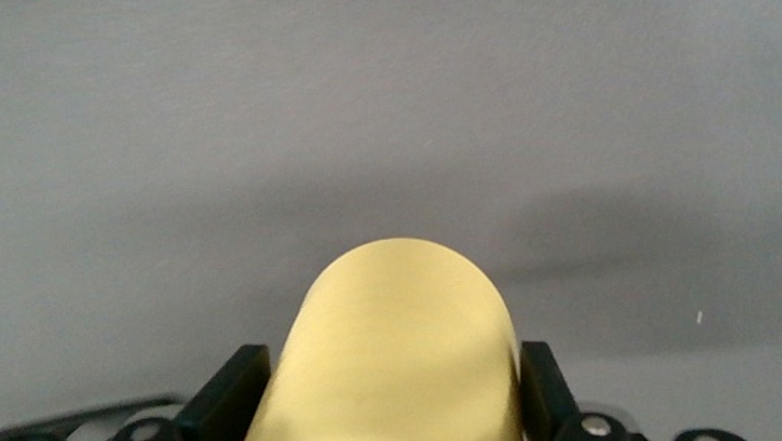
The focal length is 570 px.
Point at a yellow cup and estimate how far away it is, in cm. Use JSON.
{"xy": [388, 423], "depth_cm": 10.4}
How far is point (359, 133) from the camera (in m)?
0.260
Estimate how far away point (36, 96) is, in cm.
27.9
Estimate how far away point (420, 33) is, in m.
0.246
